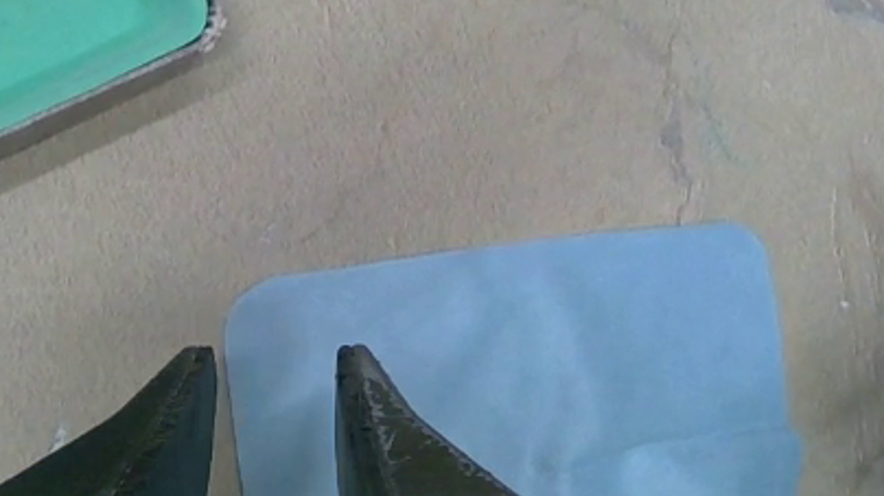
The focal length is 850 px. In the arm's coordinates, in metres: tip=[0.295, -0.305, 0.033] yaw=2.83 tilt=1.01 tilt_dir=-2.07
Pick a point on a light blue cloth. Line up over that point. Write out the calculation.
Light blue cloth: pixel (605, 368)
Spot straight below the gripper: (252, 365)
Offset right in the picture ≈ 0.081 m
Offset up in the picture ≈ 0.000 m
Picture right, in the arm's axes = (cos(yaw), sin(yaw)) = (cos(2.83), sin(2.83)) = (-0.952, 0.307)
Picture up, in the arm's axes = (-sin(yaw), cos(yaw)) = (-0.307, -0.952)
Move = offset right × picture right + offset up × picture up = 0.081 × (-0.952, 0.307) + 0.000 × (-0.307, -0.952) = (-0.077, 0.025) m
Target = tip + move = (0.295, -0.305) + (-0.077, 0.025) = (0.218, -0.280) m
Distance to move = √((-0.077)² + 0.025²) = 0.081 m
Already lined up (within 0.02 m)? 0.081 ≥ 0.02, so no
